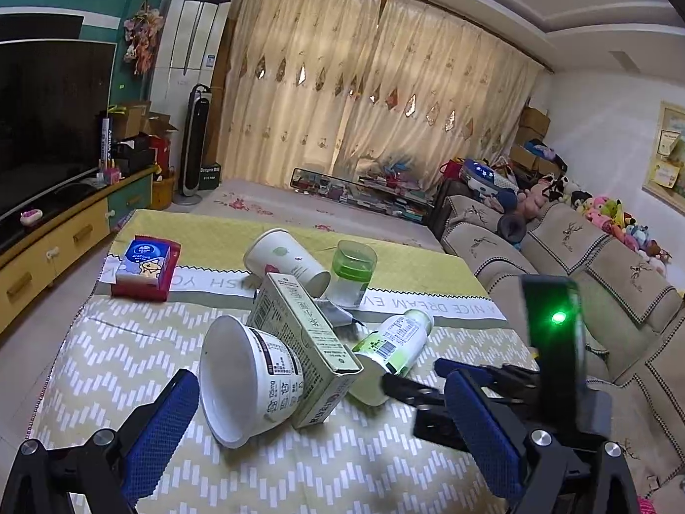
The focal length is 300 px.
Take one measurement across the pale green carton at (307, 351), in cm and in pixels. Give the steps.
True span ≈ 12.9 cm
Endpoints: (271, 272), (333, 409)
Span in pixels = √((333 - 271)² + (409 - 272)²) = 150 px
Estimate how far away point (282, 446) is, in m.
0.216
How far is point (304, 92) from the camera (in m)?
2.342
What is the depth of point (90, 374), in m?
0.206
